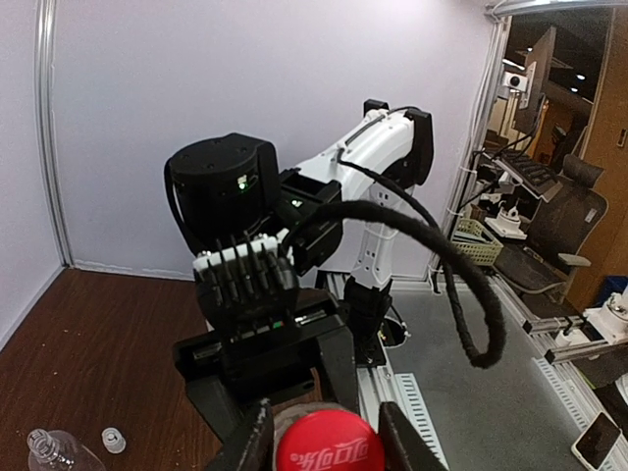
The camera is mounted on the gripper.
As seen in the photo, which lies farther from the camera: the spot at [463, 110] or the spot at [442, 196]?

the spot at [442, 196]

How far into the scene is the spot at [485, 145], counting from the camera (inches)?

27.7 inches

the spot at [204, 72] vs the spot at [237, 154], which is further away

the spot at [204, 72]

